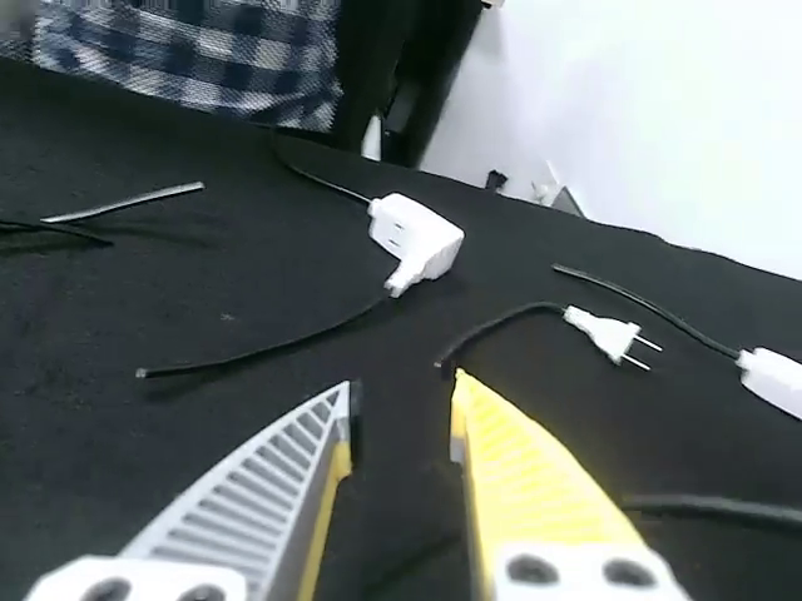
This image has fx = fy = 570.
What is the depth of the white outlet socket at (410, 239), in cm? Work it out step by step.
True size ≈ 4.4 cm
Edge pixels: (383, 248), (457, 226)
Size in pixels = √((457 - 383)² + (248 - 226)²) = 77 px
Distance from the camera = focal length × true size / size in pixels = 570 × 4.4 / 77 = 32.6 cm
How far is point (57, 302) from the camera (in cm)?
22.7
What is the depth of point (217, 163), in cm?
34.0
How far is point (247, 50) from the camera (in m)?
0.44
